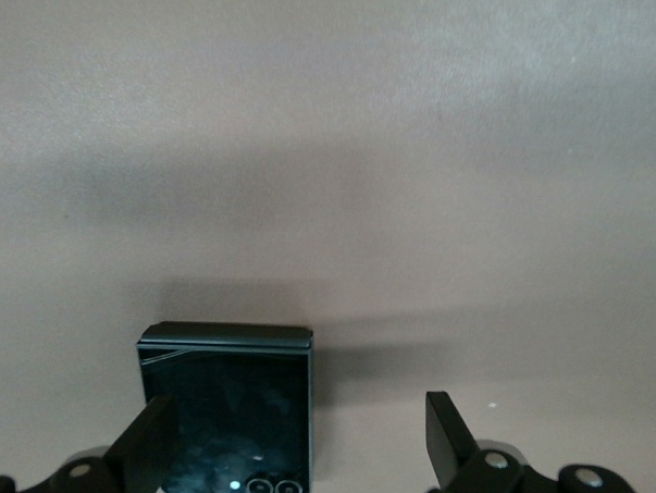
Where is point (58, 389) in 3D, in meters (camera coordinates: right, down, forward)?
(-0.126, 0.066, 0.194)

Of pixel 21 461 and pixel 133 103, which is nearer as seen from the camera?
pixel 133 103

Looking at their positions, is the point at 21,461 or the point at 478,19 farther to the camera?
the point at 21,461

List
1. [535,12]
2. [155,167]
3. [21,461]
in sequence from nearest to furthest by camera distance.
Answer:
[535,12] < [155,167] < [21,461]

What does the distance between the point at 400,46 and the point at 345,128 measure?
0.034 metres

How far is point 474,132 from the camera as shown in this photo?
0.508 feet

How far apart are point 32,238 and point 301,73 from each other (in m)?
0.130

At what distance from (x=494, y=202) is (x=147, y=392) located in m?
0.159

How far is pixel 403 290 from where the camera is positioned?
0.569 ft

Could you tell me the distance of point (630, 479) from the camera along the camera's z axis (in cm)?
19.5

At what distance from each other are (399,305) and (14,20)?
0.179m

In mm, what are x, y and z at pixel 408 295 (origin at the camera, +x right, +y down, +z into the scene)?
(33, 20, 174)

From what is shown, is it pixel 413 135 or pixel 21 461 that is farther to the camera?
pixel 21 461

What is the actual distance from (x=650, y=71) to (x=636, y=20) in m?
0.018

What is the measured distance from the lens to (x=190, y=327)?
0.177 meters

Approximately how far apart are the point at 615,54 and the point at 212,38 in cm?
14.2

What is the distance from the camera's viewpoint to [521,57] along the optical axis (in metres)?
0.147

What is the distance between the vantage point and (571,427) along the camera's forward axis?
0.619 ft

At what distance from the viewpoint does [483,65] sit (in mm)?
149

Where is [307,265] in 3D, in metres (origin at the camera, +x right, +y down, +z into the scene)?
(-0.008, 0.008, 0.172)

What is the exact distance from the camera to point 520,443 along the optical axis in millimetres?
192

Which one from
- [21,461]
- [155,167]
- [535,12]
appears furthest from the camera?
[21,461]

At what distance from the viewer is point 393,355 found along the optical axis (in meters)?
0.182
